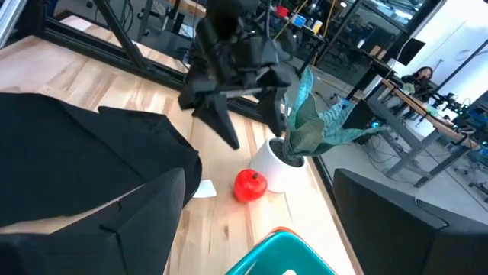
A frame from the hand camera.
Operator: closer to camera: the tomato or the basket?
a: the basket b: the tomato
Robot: a
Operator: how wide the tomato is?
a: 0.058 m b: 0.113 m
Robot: a
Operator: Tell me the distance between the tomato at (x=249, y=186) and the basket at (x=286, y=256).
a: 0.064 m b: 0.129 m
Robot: b
